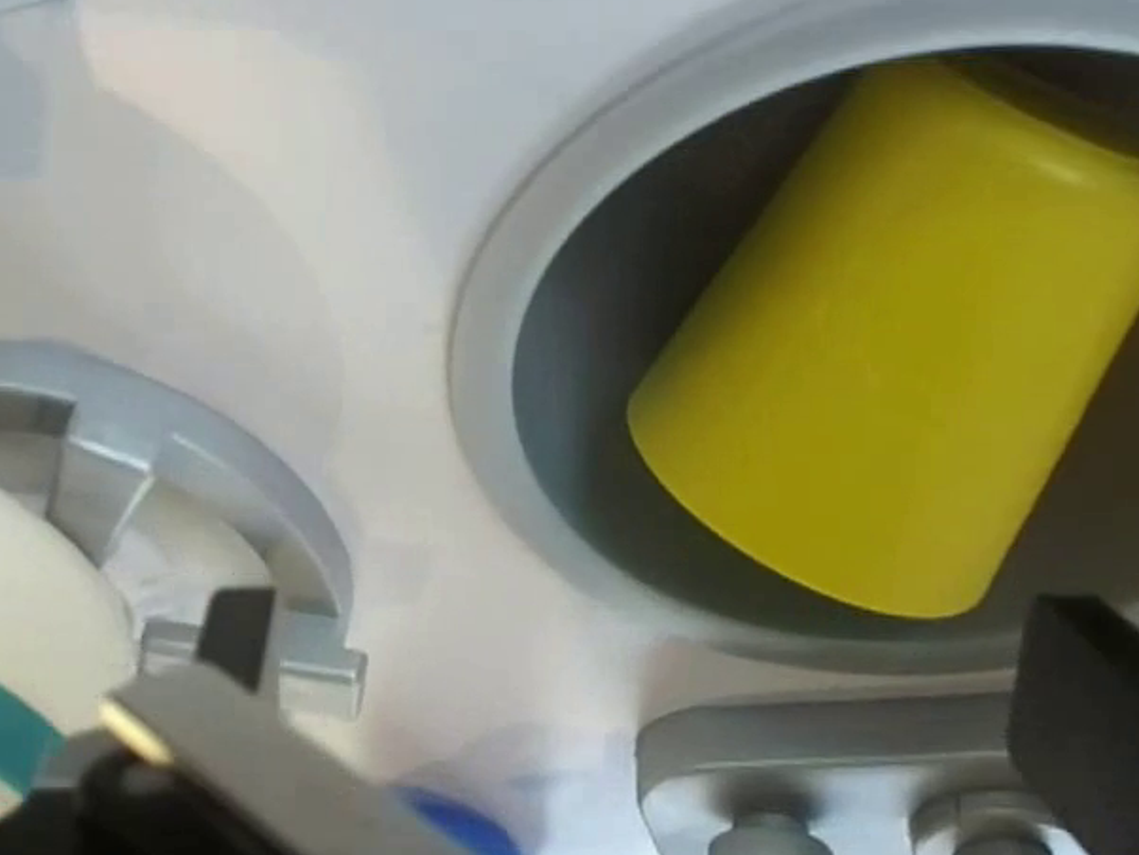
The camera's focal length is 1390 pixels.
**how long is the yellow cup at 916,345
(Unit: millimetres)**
94 millimetres or so.

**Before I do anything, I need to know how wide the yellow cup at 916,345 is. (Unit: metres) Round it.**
Around 0.06 metres across.

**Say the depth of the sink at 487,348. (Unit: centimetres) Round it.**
It's roughly 24 centimetres from the lens.

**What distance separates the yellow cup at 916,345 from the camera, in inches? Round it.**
Roughly 9 inches from the viewpoint.

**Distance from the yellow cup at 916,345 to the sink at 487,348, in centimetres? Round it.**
It's about 7 centimetres.

